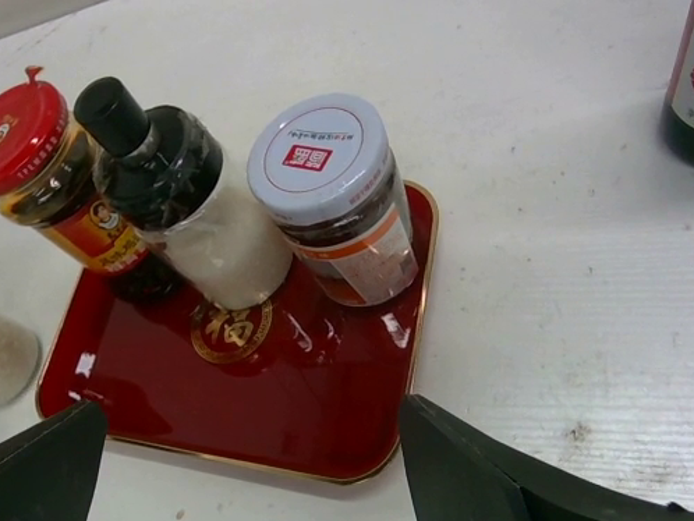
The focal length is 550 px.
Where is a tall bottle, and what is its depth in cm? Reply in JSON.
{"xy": [162, 173], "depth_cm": 24.1}
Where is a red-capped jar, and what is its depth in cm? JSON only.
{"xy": [25, 156], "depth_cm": 24.9}
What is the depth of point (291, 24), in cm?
42.8
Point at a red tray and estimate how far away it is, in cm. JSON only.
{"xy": [291, 383], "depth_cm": 29.9}
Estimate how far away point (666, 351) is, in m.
0.233
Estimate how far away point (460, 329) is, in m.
0.274
